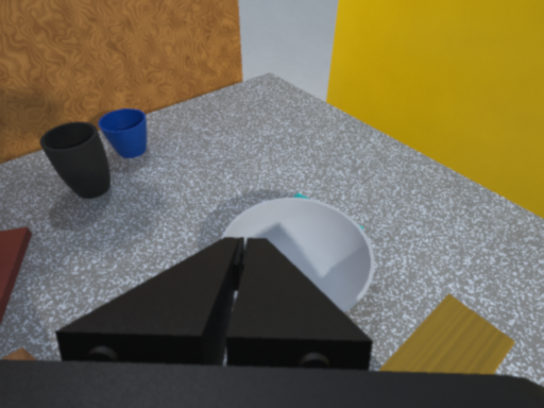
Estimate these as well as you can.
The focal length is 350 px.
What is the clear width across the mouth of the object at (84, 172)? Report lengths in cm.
approx. 4 centimeters
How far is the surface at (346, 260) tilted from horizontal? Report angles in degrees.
approx. 44 degrees
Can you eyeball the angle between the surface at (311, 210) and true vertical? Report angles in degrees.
approx. 28 degrees
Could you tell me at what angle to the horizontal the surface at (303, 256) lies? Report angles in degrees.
approx. 0 degrees
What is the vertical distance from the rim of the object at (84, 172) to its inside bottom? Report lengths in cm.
approx. 6 centimeters
